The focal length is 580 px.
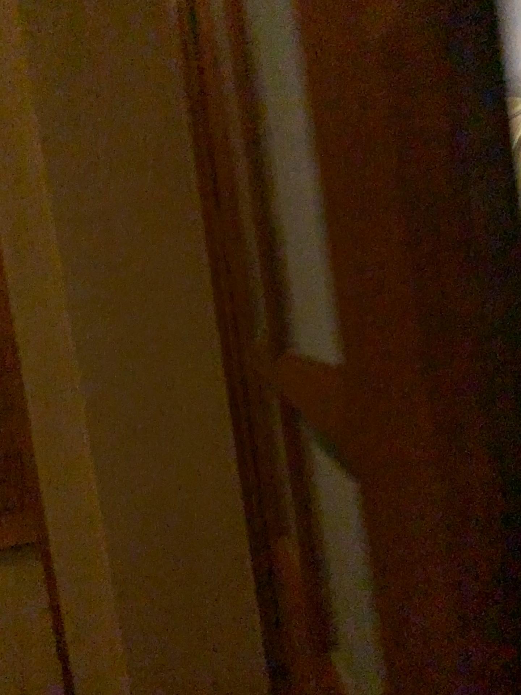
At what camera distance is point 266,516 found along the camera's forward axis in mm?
1104

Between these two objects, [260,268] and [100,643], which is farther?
[100,643]

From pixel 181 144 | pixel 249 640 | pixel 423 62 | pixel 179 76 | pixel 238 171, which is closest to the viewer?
pixel 423 62

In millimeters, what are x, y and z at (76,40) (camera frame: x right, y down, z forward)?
(-416, -678, 1314)

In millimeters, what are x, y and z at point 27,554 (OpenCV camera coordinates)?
(-734, 676, 1832)

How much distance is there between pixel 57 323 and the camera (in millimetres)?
1444

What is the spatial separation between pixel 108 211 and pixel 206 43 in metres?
0.46

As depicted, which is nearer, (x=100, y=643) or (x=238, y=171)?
(x=238, y=171)

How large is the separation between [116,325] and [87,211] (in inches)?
10.6

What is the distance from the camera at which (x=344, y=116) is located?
201 mm

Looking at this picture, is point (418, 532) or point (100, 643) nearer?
point (418, 532)

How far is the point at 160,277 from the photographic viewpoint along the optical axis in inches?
53.3

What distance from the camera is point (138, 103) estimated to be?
1332 mm

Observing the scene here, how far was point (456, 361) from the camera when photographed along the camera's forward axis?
252mm

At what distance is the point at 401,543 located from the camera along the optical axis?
205mm

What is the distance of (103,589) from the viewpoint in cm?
148

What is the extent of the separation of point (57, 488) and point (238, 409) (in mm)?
661

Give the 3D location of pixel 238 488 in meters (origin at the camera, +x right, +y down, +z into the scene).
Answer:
(-0.04, 0.31, 1.22)

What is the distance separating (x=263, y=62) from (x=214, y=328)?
67cm

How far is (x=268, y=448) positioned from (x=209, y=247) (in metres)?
0.40

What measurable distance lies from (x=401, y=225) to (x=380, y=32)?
72mm

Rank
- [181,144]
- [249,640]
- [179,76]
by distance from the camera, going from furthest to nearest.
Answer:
[249,640], [181,144], [179,76]

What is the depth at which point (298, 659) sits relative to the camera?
1.25 meters
